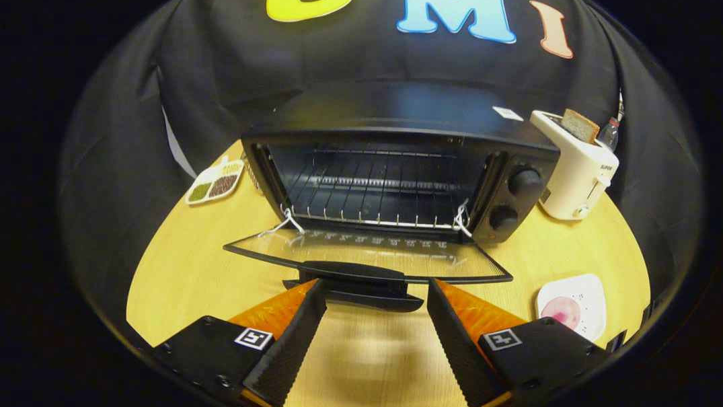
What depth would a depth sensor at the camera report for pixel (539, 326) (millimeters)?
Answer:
roughly 55 millimetres
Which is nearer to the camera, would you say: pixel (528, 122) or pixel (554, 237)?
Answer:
pixel (528, 122)
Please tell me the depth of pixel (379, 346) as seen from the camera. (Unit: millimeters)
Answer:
roughly 197 millimetres
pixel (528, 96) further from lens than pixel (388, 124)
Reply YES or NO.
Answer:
YES
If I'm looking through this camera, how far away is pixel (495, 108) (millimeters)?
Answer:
roughly 217 millimetres
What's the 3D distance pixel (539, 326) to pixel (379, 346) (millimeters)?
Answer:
roughly 197 millimetres
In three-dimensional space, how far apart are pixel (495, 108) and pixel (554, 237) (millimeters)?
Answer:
roughly 275 millimetres
